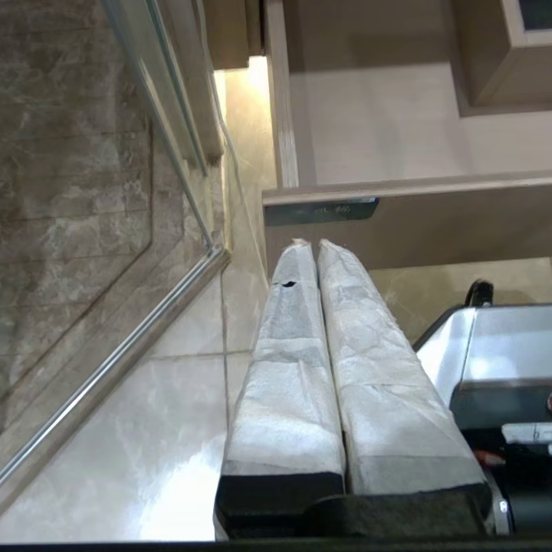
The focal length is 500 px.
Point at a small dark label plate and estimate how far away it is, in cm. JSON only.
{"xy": [320, 211], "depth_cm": 39.6}
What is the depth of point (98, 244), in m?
0.795
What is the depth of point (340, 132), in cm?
61.5
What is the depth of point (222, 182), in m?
0.826
